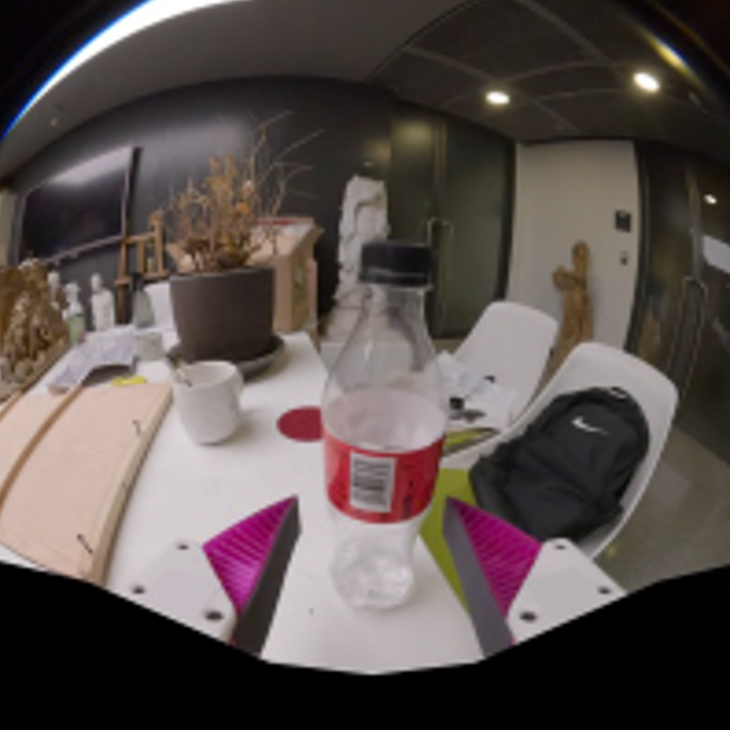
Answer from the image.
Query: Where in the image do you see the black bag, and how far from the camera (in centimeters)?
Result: (x=569, y=462), 55 cm
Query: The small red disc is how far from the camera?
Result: 45 cm from the camera.
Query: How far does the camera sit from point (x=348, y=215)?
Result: Estimated at 219 cm.
